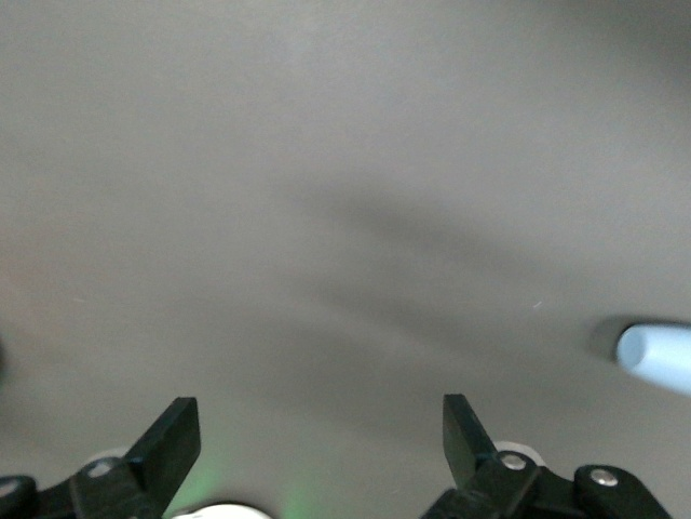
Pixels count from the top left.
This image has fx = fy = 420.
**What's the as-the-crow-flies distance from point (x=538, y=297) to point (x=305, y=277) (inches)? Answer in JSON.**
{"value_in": 10.6}

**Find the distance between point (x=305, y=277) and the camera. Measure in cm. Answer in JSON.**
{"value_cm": 48.0}

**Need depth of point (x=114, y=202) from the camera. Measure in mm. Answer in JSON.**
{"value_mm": 451}

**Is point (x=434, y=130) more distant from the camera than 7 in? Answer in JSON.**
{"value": true}

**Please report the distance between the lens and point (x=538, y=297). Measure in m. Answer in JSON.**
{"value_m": 0.482}

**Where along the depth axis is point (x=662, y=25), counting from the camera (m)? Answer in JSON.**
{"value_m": 0.373}

